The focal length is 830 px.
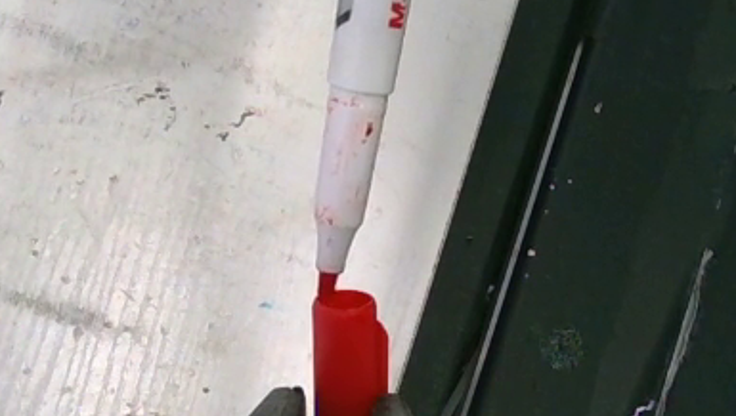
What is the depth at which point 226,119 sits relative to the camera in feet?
0.931

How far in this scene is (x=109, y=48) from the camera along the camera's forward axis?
283mm

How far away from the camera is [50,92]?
10.95 inches

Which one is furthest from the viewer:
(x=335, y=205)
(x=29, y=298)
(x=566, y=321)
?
(x=566, y=321)

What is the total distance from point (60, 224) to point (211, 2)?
90 mm

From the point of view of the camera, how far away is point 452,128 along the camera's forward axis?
0.964 ft

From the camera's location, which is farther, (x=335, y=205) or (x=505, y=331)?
(x=505, y=331)

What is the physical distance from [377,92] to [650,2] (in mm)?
222

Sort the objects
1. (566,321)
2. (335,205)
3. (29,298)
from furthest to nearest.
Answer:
1. (566,321)
2. (29,298)
3. (335,205)

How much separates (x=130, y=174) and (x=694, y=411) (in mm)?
212

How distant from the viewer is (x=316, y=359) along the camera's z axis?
13.9cm

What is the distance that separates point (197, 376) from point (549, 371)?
0.121 m

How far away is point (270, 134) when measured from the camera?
285 mm

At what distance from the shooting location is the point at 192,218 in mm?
277

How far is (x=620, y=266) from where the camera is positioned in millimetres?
292

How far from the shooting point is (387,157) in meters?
0.289

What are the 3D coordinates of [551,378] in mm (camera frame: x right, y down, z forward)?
(64, 60, 284)

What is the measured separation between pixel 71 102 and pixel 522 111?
15.3 cm

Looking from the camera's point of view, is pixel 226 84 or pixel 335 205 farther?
pixel 226 84

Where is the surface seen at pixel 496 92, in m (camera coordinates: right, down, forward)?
(0.045, -0.040, 0.298)

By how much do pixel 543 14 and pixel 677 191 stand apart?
0.079m

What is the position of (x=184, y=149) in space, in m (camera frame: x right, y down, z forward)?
(-0.061, -0.019, 0.281)
